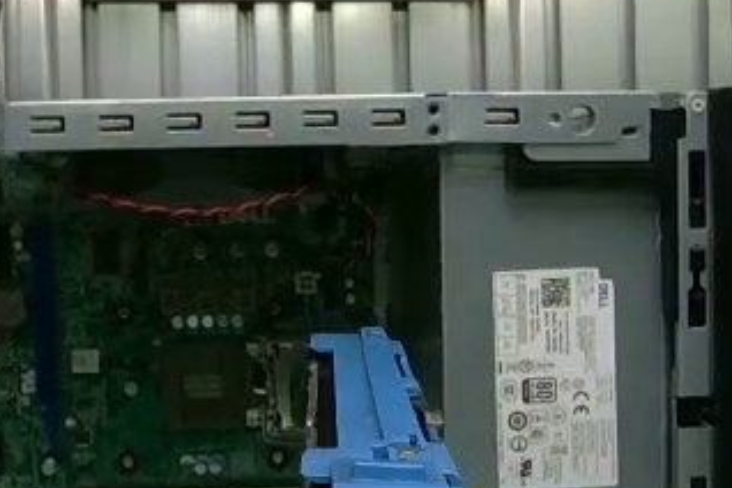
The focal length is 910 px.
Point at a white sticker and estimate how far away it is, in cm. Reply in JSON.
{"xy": [553, 374], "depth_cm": 31.6}
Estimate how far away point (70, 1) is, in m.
0.46
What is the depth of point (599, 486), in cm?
31.8
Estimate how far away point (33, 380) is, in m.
0.45
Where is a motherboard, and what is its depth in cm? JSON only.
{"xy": [159, 353], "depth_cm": 45.0}
